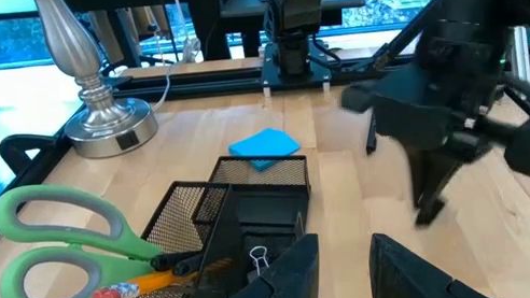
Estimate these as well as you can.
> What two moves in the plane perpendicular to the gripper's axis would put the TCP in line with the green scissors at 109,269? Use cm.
12.9 cm to the left and 5.8 cm down
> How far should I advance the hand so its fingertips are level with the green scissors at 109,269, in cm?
8.0 cm
